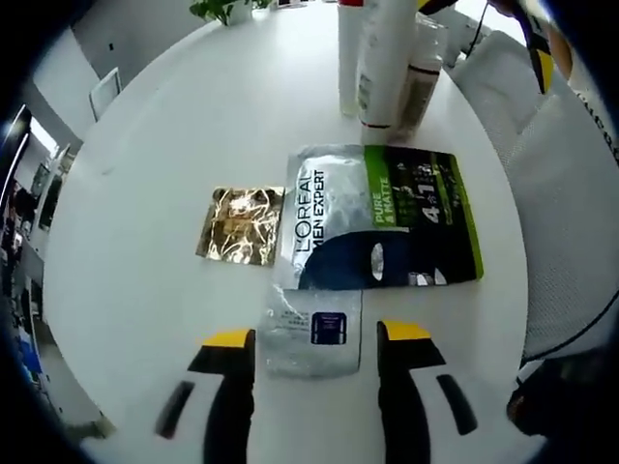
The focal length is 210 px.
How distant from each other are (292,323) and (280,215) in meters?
0.08

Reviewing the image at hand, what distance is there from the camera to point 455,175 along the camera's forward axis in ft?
0.49

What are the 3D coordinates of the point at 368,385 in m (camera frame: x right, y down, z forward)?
(0.037, 0.105, 0.106)

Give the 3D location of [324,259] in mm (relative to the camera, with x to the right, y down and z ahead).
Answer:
(7, 19, 135)

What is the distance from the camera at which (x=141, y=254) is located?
150 mm

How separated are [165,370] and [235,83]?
14.25 inches

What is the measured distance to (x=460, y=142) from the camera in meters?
0.17

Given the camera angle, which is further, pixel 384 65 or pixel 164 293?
pixel 164 293

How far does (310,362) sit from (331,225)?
0.10m

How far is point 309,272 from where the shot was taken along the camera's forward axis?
0.439 ft

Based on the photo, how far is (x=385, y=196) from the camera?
146 mm

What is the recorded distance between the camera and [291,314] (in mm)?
127

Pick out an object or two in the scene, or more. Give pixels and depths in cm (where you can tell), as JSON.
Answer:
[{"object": "small clear sachet", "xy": [310, 331]}, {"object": "gold foil sachet", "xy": [243, 223], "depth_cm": 15.0}, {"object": "round white worktop", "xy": [145, 290], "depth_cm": 13.8}]

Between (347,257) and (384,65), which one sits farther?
(347,257)

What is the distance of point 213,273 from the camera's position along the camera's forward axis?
0.458 feet

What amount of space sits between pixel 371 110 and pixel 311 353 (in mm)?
170

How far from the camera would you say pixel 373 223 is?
0.458ft

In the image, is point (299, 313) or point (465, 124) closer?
point (299, 313)
